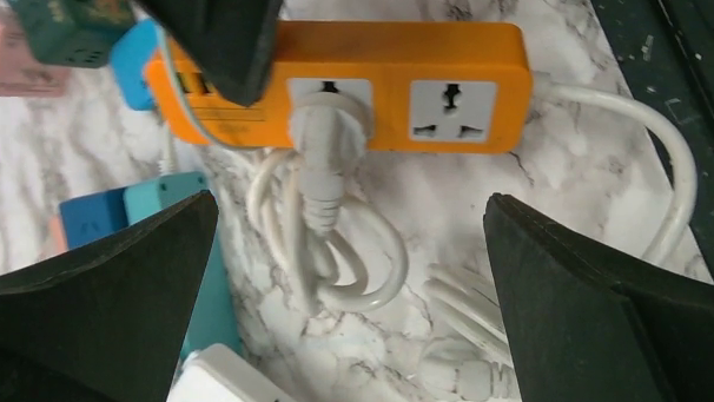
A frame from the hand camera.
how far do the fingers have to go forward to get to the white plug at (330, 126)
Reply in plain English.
4.0 cm more.
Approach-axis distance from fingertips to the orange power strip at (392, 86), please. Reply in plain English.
Estimated 5.4 cm.
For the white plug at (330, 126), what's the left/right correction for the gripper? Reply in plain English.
From here, 1.0 cm to the left.
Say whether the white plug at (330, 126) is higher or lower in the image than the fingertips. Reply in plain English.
In the image, the white plug at (330, 126) appears higher than the fingertips.
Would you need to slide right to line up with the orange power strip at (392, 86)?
Yes
